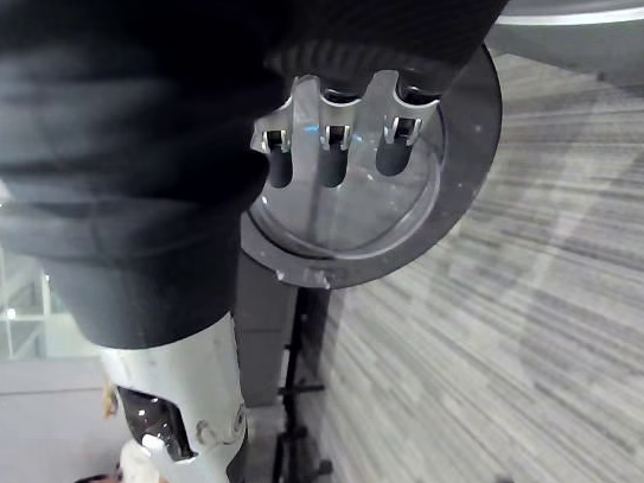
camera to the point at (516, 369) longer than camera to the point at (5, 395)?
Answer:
no
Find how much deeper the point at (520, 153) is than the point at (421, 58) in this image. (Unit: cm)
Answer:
72.0 centimetres
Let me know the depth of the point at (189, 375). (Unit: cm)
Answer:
6.6 centimetres
